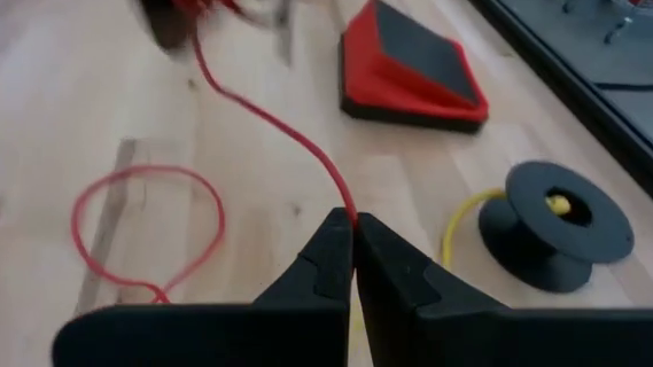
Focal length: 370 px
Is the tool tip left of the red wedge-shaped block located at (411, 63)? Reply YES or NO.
YES.
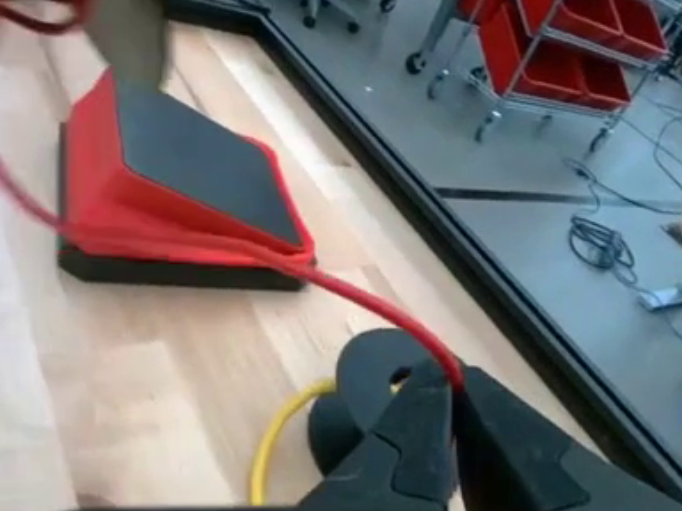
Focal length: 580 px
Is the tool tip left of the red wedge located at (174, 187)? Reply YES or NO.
NO.
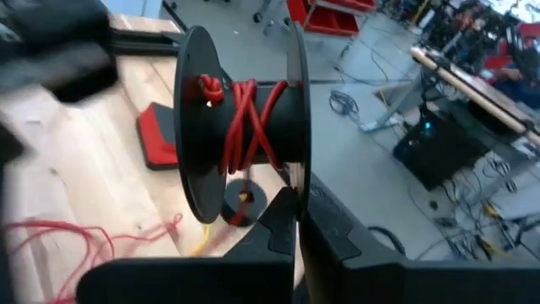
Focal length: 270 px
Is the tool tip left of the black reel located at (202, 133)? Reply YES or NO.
NO.
